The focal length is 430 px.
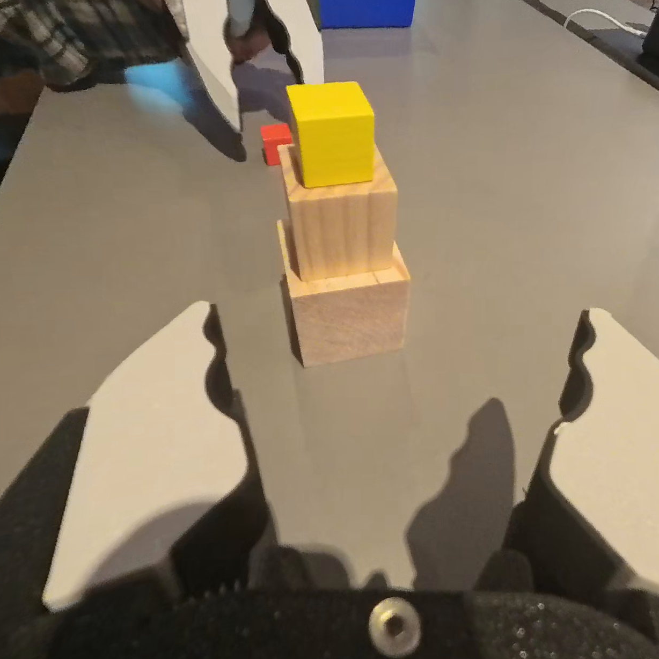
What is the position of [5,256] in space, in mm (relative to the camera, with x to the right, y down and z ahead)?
(-179, -41, 280)

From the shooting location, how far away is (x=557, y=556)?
65 mm

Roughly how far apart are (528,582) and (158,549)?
0.166 feet

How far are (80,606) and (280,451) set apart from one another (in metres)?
0.131

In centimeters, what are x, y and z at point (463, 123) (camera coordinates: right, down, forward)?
(12.1, -18.1, 36.6)

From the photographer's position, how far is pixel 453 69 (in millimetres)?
441

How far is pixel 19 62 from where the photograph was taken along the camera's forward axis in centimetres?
39.7

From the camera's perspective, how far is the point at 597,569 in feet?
0.186

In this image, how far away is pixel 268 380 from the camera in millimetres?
213

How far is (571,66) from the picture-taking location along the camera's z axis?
1.446 feet

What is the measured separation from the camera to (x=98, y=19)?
1.199 feet

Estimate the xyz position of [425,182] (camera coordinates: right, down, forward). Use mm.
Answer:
(74, -108, 311)

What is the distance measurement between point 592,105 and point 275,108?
0.300 meters

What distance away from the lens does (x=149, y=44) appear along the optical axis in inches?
15.01

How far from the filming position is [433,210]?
290 mm
